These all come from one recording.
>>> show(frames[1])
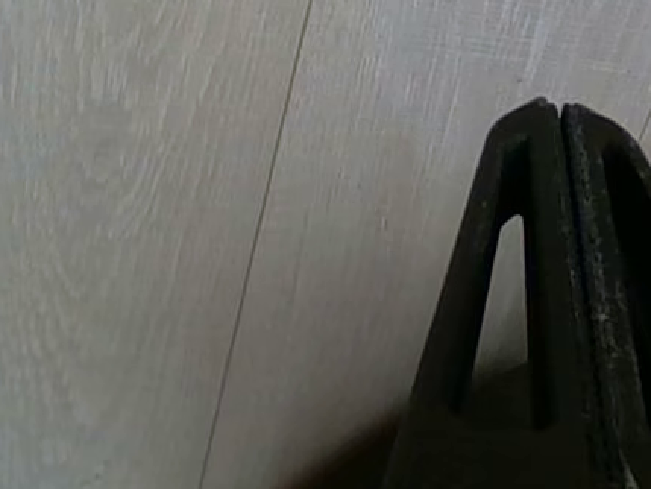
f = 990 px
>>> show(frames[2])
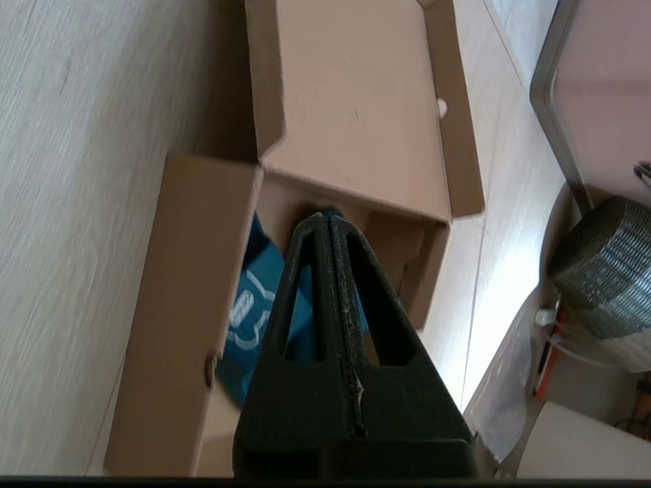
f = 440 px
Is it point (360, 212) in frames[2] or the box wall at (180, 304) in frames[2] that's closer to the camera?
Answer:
The box wall at (180, 304) in frames[2]
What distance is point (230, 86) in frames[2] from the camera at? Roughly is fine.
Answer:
~35 centimeters
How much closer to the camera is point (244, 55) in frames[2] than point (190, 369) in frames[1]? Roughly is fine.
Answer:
13 centimeters
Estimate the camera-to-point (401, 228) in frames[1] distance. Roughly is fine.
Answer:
~47 centimeters
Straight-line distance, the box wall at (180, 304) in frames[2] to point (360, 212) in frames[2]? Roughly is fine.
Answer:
~30 centimeters
